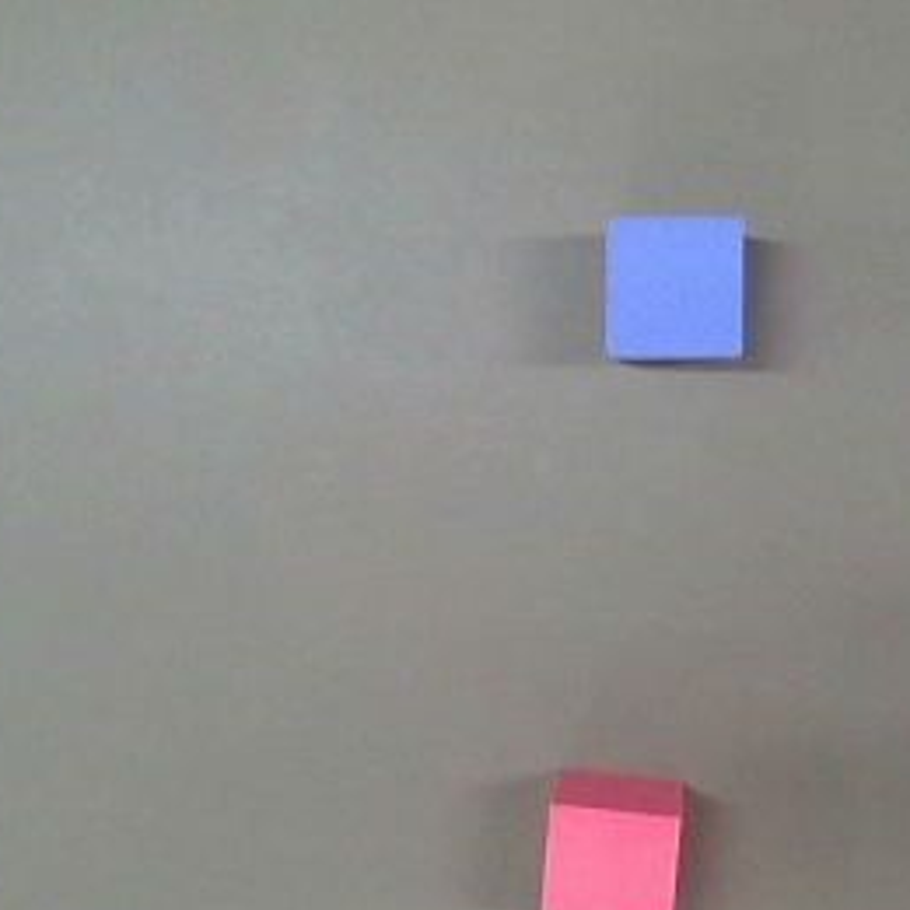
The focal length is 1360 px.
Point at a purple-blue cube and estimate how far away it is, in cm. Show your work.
Pixel: (680, 288)
Edge pixels: (679, 215), (679, 365)
Size in pixels = 365 - 215 = 150 px
Actual size: about 6.6 cm
Distance = focal length * actual size / size in pixels = 1360 * 6.6 / 150 = 59.8 cm
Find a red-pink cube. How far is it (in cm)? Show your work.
Pixel: (614, 862)
Edge pixels: (545, 850), (681, 864)
Size in pixels = sqrt((681 - 545)^2 + (864 - 850)^2) = 137 px
Actual size: about 6.3 cm
Distance = focal length * actual size / size in pixels = 1360 * 6.3 / 137 = 62.5 cm
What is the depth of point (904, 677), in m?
0.670
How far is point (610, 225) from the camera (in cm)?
59.6
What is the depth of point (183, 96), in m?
0.654
